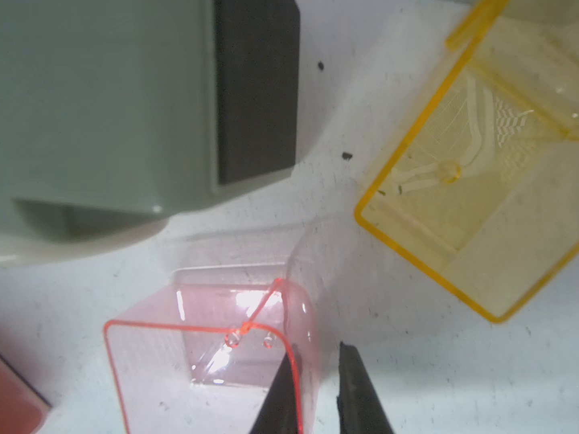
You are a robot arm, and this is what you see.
the grey-green sharpener vertical displacement from gripper boresight, wrist camera: up: 8.3 cm
the yellow tray seen at (x=506, y=161) vertical displacement from gripper boresight, wrist camera: up: 6.1 cm
tool tip to the pink tray seen at (x=218, y=328): 4.0 cm
the yellow tray seen at (x=506, y=161) depth along approach from the fingertips: 1.8 cm
the yellow tray seen at (x=506, y=161) horizontal side vs hand: right
the grey-green sharpener left or right of hand: left
